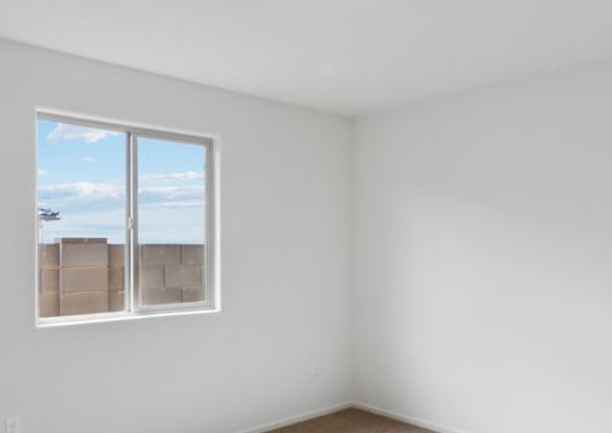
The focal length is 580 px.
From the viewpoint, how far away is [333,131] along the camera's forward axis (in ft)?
15.3

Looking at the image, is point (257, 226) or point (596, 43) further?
point (257, 226)

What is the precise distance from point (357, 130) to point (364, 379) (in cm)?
201

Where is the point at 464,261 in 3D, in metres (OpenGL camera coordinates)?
(1.08, -0.31, -3.98)

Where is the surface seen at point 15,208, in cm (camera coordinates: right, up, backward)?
(-150, 4, -298)

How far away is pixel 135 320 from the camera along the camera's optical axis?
3.39 m

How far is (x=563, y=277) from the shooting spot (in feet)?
11.4

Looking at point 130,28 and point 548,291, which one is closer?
point 130,28

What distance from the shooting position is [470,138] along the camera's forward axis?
13.1 ft

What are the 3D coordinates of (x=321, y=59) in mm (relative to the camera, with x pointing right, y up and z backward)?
(86, 871, -3355)

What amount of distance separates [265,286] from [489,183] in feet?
5.49

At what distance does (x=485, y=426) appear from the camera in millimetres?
3787

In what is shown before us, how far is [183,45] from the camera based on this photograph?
3.09 m

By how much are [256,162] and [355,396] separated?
2.07 metres

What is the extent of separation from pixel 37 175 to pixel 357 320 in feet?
8.70

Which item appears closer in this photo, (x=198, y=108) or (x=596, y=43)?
(x=596, y=43)

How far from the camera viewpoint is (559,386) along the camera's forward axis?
136 inches

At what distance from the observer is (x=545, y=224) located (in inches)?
141

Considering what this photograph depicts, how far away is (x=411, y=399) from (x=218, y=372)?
1484mm

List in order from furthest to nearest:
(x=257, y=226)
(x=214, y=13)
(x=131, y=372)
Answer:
(x=257, y=226) → (x=131, y=372) → (x=214, y=13)

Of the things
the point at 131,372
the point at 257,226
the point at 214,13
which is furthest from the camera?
the point at 257,226

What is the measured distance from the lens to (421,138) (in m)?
4.29

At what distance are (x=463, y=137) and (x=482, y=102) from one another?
0.83ft
